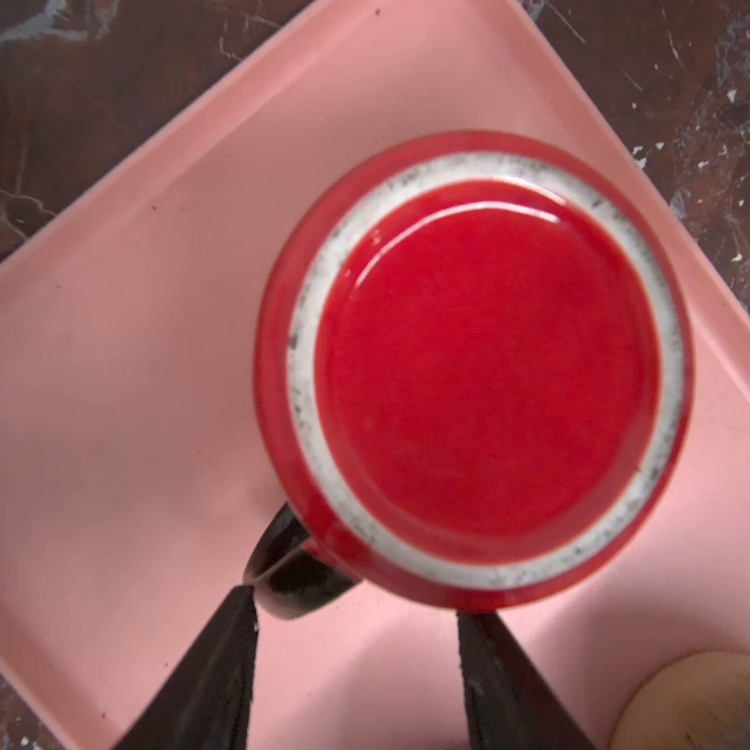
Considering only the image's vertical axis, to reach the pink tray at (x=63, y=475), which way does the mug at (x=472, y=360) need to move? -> Down
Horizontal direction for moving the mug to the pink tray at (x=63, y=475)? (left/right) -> Left
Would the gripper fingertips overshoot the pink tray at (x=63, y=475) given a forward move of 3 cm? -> No
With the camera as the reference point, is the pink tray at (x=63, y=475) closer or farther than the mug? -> Farther
